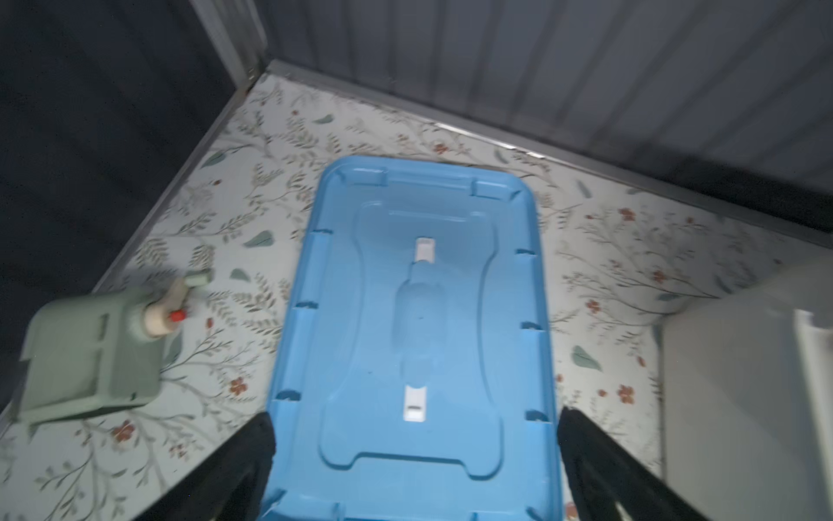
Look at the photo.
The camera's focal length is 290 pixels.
1. Question for the scene: gripper goes 240 mm ahead in its facing direction — is the white latch at pixel 414,395 still beyond it?
A) Yes
B) No
B
